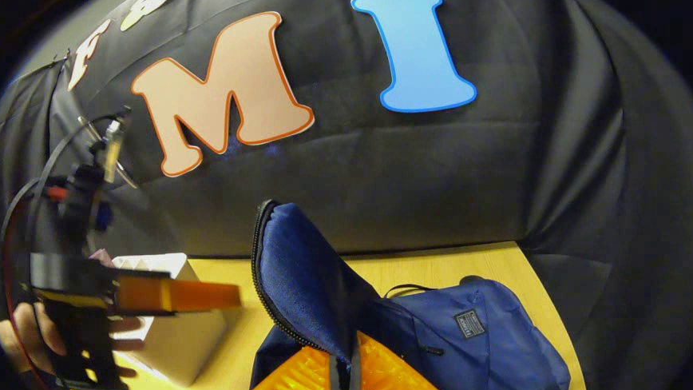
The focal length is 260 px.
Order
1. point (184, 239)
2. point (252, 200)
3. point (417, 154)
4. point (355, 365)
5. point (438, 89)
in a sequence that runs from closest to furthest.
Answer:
point (355, 365) → point (438, 89) → point (417, 154) → point (252, 200) → point (184, 239)

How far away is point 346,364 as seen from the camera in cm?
9.1

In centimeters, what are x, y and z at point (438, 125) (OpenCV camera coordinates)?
(14.9, -13.4, 38.9)

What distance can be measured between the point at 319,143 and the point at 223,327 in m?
0.446

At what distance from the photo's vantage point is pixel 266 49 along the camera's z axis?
14.04 inches

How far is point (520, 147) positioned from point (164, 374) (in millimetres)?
739

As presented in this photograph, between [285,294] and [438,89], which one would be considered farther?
[438,89]

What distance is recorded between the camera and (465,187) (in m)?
0.432

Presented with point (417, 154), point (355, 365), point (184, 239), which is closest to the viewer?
point (355, 365)

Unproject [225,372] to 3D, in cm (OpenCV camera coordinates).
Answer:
(-21.4, 33.1, 30.0)

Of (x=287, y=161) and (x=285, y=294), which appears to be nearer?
(x=285, y=294)

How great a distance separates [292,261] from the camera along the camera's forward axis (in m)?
0.116

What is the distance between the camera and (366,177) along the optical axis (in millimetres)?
455

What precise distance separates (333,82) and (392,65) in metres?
0.099

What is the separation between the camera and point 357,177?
1.499ft

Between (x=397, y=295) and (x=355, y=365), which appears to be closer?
(x=355, y=365)

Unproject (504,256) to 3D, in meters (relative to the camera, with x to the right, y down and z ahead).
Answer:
(0.331, 0.136, 0.448)

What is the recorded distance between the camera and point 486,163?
0.404 metres

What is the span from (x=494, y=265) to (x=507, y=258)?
39 millimetres

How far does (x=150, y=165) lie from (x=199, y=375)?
54.3 centimetres

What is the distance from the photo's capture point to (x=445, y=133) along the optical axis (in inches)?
15.48

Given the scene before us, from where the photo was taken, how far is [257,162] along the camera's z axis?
466 mm

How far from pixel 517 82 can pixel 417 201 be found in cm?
31.9
